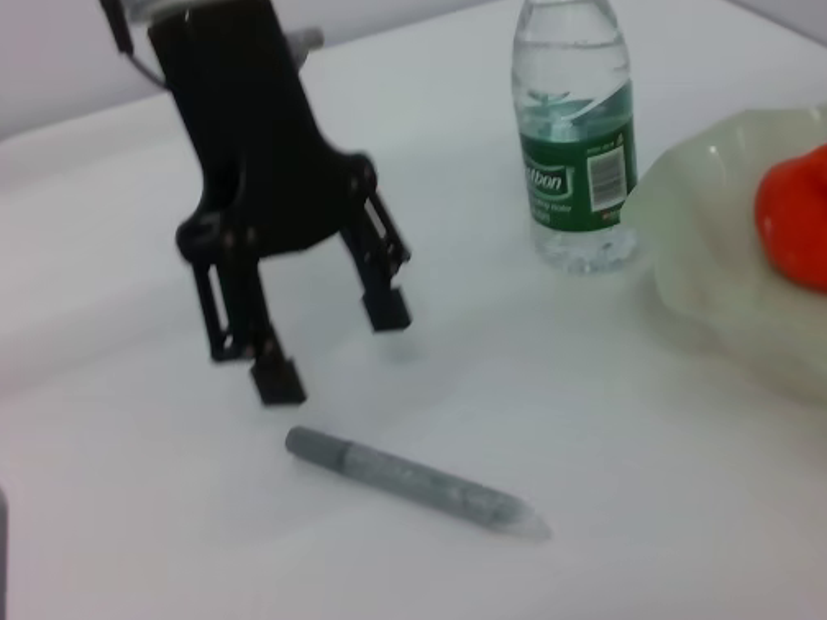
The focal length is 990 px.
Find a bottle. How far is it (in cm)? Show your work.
Pixel: (571, 79)
Opposite edges: (514, 98), (631, 90)
Apparent span = √((631 − 514)² + (98 − 90)²) = 117 px
Real span ≈ 5.8 cm
Distance from the camera = focal length × real span / apparent span = 990 × 5.8 / 117 = 49.1 cm
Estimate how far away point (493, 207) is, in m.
0.610
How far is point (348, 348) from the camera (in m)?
0.511
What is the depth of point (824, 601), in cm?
35.0
